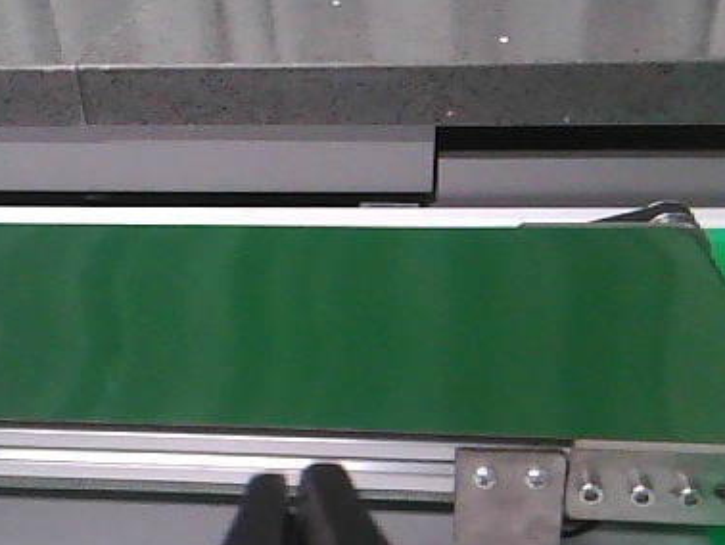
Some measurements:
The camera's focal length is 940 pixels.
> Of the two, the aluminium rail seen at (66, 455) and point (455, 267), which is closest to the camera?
The aluminium rail seen at (66, 455)
